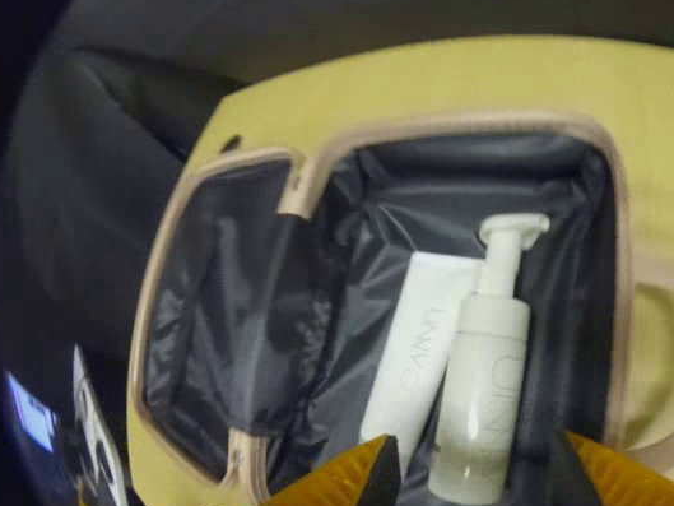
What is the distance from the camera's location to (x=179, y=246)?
0.330m

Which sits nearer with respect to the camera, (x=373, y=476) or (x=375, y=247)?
(x=373, y=476)

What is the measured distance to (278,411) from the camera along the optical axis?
0.226m

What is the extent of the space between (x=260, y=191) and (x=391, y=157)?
101 mm

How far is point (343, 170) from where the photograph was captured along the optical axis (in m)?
0.265

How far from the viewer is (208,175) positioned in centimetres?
34.7

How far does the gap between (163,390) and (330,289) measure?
0.164 metres

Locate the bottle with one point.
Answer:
(483, 390)

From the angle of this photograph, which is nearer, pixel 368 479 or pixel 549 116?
pixel 368 479

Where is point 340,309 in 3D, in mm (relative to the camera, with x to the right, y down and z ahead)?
(2, 39, 261)

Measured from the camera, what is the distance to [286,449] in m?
0.229

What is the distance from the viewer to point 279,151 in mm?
301

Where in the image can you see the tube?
(419,344)

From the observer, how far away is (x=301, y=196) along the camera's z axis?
25.3 centimetres

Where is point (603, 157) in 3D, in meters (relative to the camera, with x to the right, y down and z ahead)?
(0.128, -0.060, 0.175)

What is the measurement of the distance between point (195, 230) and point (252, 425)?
182 mm

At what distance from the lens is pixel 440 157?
0.777 ft

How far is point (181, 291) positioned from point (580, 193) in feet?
0.932

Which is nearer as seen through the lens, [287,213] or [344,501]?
[344,501]
